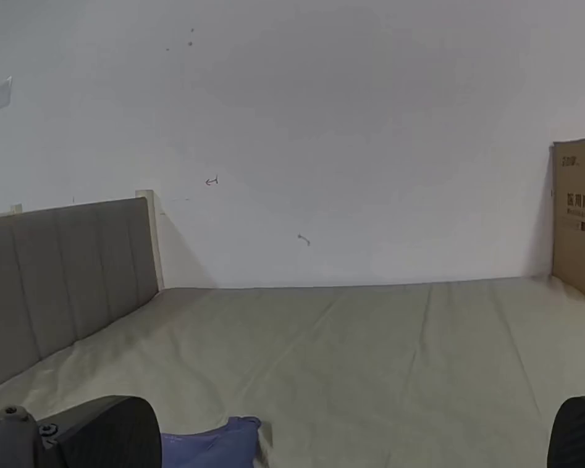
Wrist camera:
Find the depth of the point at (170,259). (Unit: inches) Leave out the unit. 53.0
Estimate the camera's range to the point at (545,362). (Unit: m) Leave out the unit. 0.524
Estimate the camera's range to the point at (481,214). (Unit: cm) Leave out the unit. 108.7
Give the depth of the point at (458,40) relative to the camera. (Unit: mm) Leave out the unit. 997
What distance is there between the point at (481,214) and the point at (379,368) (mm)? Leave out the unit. 749
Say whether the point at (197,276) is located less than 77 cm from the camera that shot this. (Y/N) N
